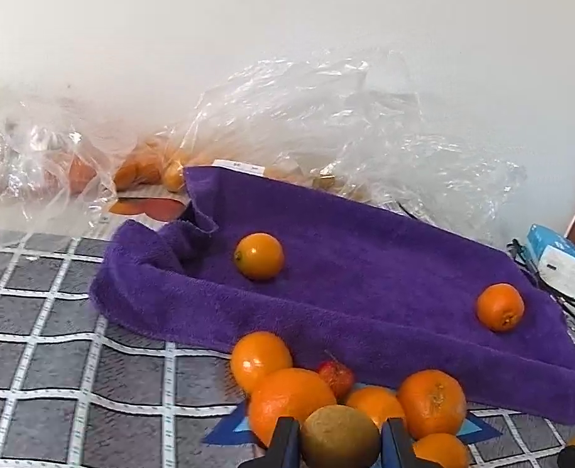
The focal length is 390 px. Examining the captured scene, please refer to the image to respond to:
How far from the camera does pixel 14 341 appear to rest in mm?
170

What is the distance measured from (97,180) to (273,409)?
23.5 centimetres

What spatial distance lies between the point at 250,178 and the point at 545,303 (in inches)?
12.02

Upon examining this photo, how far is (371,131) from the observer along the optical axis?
46.5 centimetres

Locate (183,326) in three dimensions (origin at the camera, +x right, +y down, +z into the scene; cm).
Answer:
(-5.7, 4.7, 20.1)

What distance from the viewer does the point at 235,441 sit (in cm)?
15.3

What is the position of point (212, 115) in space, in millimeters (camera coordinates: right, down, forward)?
(-85, -136, 419)

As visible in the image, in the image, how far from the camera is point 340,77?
0.388 m

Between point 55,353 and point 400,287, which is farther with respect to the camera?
point 400,287

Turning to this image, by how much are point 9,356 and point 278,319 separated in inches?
5.96

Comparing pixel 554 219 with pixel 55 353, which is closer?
pixel 55 353

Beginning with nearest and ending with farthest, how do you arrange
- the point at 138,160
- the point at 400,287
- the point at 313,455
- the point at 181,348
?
the point at 313,455 → the point at 181,348 → the point at 400,287 → the point at 138,160

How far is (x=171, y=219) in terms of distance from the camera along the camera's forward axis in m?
0.344

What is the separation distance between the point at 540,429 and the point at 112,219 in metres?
0.380

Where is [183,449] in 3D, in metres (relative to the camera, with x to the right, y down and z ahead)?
(-0.048, 0.090, 0.145)

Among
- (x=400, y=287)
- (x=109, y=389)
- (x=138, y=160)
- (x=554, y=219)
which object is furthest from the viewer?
(x=554, y=219)

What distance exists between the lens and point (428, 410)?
168 mm

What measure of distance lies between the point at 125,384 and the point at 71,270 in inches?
4.12

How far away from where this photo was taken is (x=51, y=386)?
0.151 metres

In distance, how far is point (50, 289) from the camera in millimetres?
214

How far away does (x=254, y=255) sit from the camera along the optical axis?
260 millimetres

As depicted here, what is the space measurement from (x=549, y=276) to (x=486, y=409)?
13.85 inches

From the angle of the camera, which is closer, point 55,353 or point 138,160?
point 55,353
